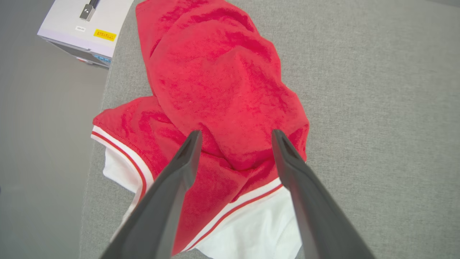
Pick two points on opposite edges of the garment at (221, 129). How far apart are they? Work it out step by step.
True size ≈ 23.0 cm
Endpoints: (93, 120), (306, 135)
Size in pixels = sqrt((306 - 93)^2 + (135 - 120)^2) = 214 px
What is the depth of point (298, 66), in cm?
20.8
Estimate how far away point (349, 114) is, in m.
0.20
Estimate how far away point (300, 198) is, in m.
0.07
